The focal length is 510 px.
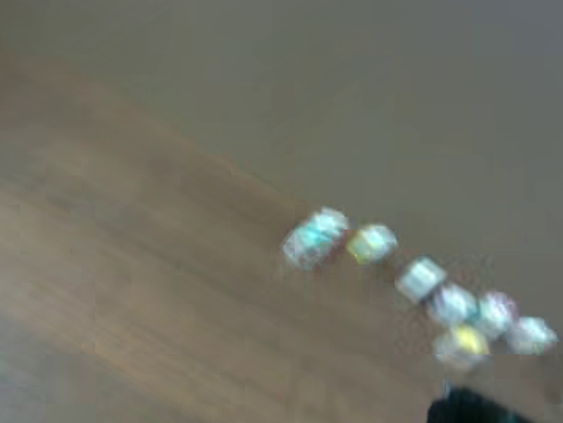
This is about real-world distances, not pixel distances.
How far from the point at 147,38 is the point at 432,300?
0.463 metres

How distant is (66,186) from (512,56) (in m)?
0.483

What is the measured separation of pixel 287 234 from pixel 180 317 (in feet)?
0.702

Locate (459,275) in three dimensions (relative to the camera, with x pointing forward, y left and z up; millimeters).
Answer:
(719, -233, -86)

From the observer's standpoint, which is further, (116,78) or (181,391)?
(116,78)

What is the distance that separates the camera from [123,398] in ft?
1.079

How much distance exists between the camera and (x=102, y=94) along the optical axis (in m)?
0.652

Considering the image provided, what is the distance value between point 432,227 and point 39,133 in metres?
0.495

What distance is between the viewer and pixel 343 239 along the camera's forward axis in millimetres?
648

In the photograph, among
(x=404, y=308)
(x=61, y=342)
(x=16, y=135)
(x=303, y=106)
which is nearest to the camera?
(x=61, y=342)

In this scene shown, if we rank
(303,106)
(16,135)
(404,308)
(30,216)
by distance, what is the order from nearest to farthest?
(30,216) → (16,135) → (404,308) → (303,106)

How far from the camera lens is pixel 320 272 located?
0.566 m

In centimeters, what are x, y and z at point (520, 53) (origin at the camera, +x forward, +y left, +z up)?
(58.5, -24.6, 16.4)

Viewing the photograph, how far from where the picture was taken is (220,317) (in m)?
0.436

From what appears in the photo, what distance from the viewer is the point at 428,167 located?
2.146 feet

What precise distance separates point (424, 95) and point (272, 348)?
349 mm

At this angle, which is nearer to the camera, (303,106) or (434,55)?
(434,55)

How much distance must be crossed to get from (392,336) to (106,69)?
1.545 feet

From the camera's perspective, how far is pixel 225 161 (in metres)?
0.665

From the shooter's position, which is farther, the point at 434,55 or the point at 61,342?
the point at 434,55

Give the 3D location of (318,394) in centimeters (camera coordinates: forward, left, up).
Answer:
(42.2, -3.0, -15.1)

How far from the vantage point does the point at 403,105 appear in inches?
24.49

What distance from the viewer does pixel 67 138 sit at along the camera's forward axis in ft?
1.761
